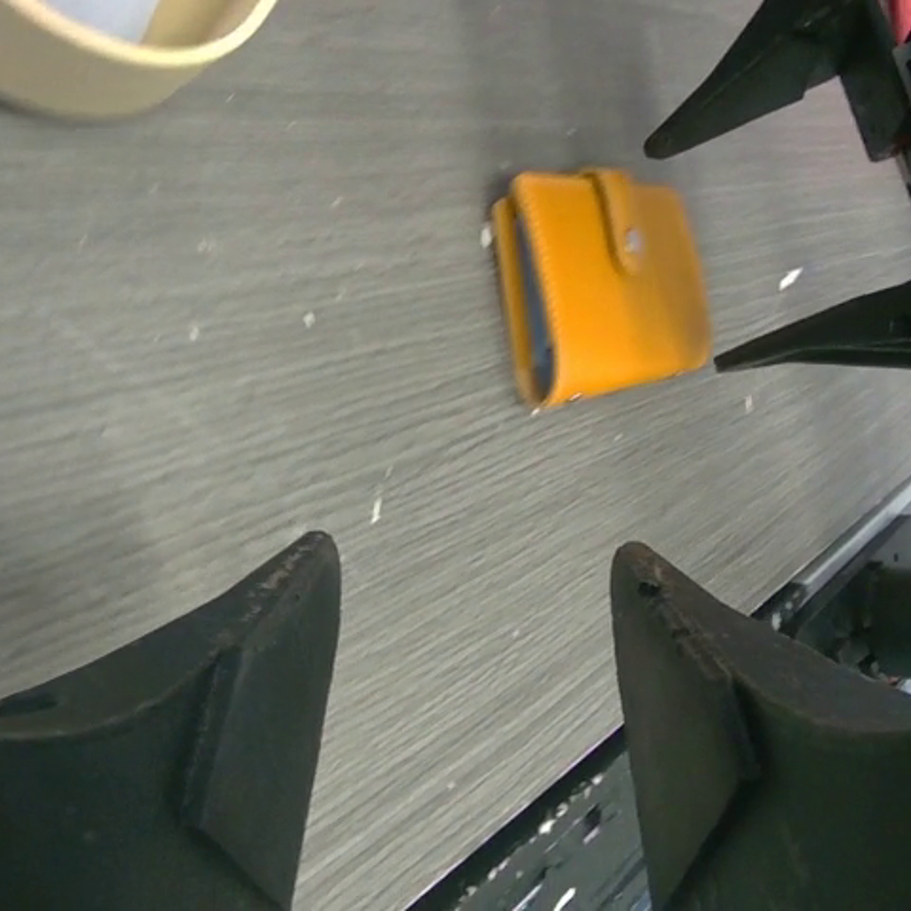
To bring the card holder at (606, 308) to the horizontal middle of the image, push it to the left.
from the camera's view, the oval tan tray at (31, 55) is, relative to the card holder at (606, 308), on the left.
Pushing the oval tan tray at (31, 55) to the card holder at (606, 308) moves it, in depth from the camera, farther
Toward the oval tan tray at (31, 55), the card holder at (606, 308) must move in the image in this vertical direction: up.
